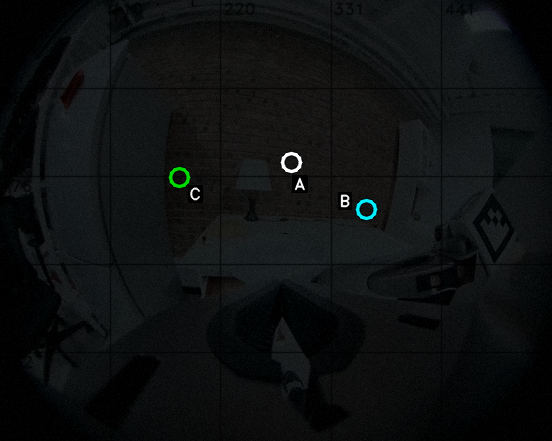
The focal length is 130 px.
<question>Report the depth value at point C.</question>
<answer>Estimated at 0.755 meters.</answer>
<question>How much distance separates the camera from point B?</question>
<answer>Estimated at 1.223 meters.</answer>
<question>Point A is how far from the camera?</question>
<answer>The camera is 0.913 meters from point A.</answer>
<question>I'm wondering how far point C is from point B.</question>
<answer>That's roughly 1.700 meters.</answer>
